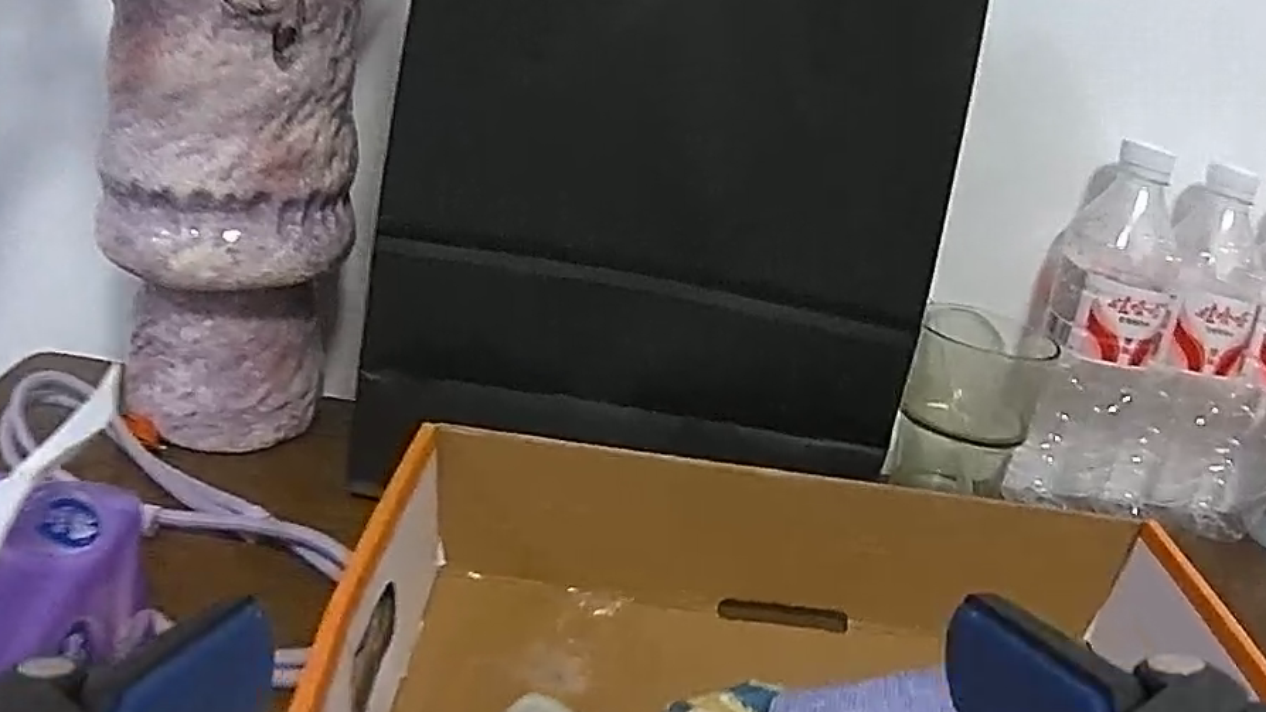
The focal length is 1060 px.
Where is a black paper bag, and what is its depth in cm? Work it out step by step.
Position in the image: (680, 106)
Edges: (390, 138), (939, 233)
Span in pixels = √((939 - 390)² + (233 - 138)²) = 557 px
Real span ≈ 24.9 cm
Distance = focal length · real span / span in pixels = 1060 · 24.9 / 557 = 47.4 cm
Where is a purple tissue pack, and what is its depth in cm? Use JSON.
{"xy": [67, 572], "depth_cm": 29.4}
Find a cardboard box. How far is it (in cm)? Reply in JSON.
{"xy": [602, 579], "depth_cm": 45.4}
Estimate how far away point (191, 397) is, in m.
0.504
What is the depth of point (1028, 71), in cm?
55.2
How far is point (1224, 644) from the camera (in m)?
0.356
